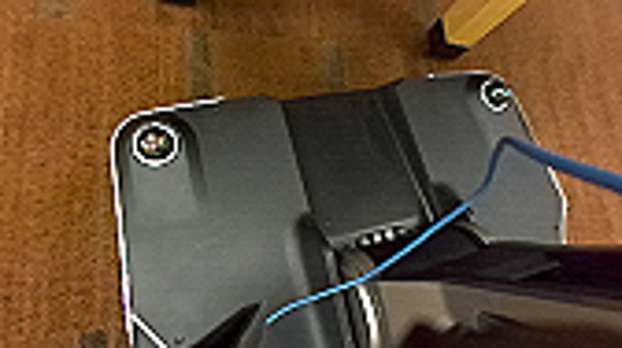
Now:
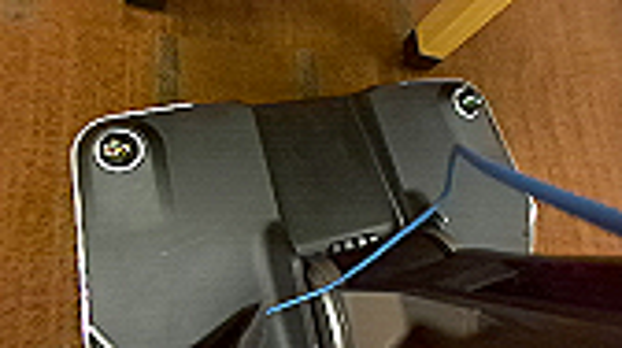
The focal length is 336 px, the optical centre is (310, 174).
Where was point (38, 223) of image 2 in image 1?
[83, 212]
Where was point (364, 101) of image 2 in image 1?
[391, 94]
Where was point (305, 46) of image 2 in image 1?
[331, 38]
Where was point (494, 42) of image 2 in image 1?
[520, 30]
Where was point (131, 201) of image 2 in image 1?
[171, 193]
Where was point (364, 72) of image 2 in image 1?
[390, 63]
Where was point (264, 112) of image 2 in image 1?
[293, 107]
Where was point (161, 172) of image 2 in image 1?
[194, 165]
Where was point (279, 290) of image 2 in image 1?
[312, 281]
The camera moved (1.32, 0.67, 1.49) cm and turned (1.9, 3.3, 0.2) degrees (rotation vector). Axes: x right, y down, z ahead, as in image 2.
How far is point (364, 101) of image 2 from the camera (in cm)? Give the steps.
Same point in image 1: (391, 94)
Lens distortion: small
With the camera's turn undone = (391, 94) rotated by (-1.9, -3.3, -0.2) degrees = (370, 106)
Disparity in x = 370 - 364 = 6 px, too small to triangulate
Depth ~ 54.7 cm
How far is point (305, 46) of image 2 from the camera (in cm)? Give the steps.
Same point in image 1: (331, 38)
Lens distortion: small
With the camera's turn undone = (331, 38) rotated by (-1.9, -3.3, -0.2) degrees = (311, 51)
Disparity in x = 311 - 305 = 6 px, too small to triangulate
Depth ~ 85.1 cm
